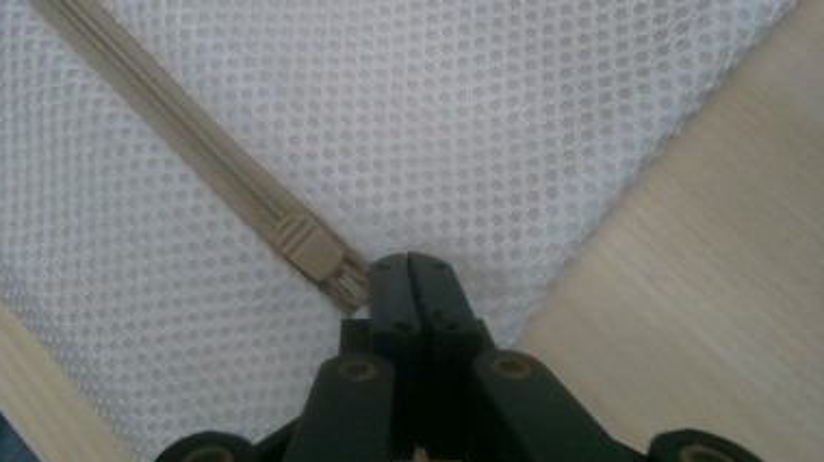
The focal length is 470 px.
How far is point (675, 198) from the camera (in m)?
0.108
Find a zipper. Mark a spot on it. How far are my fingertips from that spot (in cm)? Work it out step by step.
Where the fingertips would meet: pixel (400, 287), depth ≈ 11.2 cm
Zipper: pixel (261, 200), depth ≈ 10.5 cm
Ahead = object depth − fingertip depth = 10.5 − 11.2 = -0.7 cm
Right of the fingertips ≈ -3.2 cm
Down from the fingertips ≈ -2.0 cm
Total distance = √(ahead² + right² + down²) = √((-0.7)² + (-3.2)² + (-2.0)²) = 3.8 cm
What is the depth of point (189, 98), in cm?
11.2
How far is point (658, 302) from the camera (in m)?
0.107
